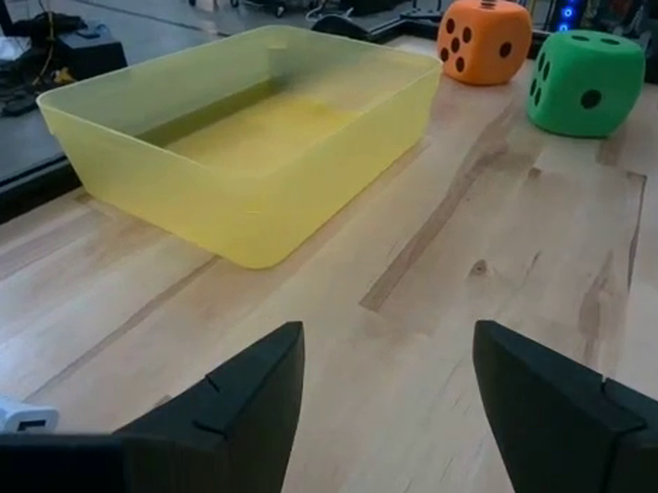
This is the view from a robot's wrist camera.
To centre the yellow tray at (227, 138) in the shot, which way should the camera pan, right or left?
Left.
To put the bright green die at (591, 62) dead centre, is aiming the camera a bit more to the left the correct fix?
No.
